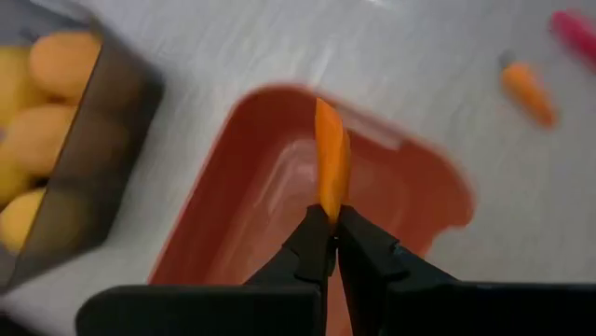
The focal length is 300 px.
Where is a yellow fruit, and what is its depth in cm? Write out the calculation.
Position in the image: (38, 129)
Edges: (23, 167), (47, 104)
Apparent size = √((47 - 23)² + (167 - 104)²) = 67 px
Physical size ≈ 4.9 cm
Distance from the camera = focal length · physical size / apparent size = 300 · 4.9 / 67 = 21.9 cm
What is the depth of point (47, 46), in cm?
21.6
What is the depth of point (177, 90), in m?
0.265
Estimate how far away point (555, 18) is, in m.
0.235
